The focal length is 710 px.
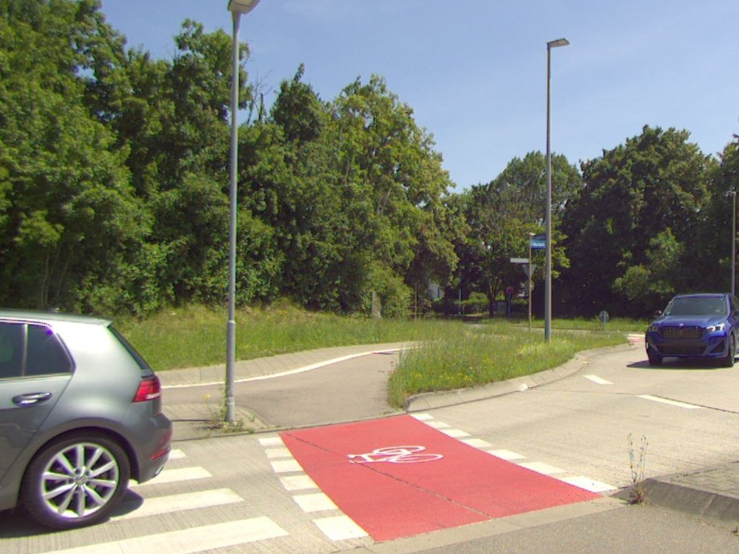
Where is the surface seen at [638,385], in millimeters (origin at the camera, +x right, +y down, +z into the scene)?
(4463, 1735, 11364)

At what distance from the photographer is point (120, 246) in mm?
21210

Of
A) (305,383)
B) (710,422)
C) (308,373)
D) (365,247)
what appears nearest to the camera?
(710,422)

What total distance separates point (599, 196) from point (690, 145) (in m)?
9.01

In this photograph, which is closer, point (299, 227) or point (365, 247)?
point (299, 227)

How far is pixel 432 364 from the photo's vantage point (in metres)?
12.0

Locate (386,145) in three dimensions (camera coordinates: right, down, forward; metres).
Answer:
(1.05, -7.28, 41.15)

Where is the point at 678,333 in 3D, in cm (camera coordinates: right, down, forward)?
(682, 119, 1503)

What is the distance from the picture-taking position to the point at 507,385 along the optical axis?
11.8 m

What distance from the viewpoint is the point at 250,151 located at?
25844 mm

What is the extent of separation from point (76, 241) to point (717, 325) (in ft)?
52.0

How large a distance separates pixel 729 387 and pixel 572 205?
64.4m

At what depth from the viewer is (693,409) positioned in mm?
8827

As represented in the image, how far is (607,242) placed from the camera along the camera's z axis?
199 ft

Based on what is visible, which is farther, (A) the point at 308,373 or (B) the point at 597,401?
(A) the point at 308,373

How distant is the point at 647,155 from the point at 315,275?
1723 inches

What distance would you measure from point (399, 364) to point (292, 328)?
936cm

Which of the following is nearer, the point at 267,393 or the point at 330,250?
the point at 267,393

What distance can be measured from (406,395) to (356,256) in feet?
66.4

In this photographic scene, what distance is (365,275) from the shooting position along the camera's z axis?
1268 inches

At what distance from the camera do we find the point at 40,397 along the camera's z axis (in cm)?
483

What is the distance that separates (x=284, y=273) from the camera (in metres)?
27.6

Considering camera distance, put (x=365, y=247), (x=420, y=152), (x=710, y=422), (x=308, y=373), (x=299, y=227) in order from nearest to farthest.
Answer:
(x=710, y=422), (x=308, y=373), (x=299, y=227), (x=365, y=247), (x=420, y=152)
